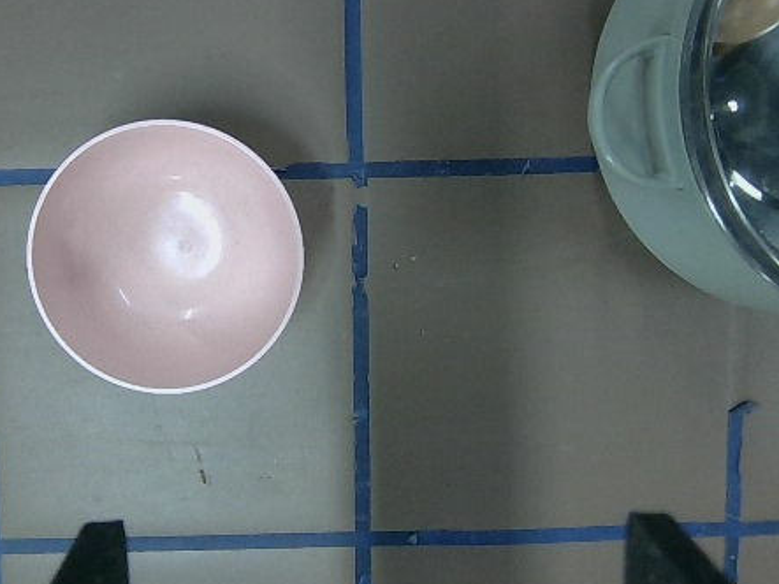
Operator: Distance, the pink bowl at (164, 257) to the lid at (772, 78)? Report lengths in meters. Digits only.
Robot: 0.368
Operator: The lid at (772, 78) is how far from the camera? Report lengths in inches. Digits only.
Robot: 18.2
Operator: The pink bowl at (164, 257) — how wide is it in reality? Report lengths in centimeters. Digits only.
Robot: 14.6
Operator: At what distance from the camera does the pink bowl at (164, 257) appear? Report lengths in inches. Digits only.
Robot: 19.7
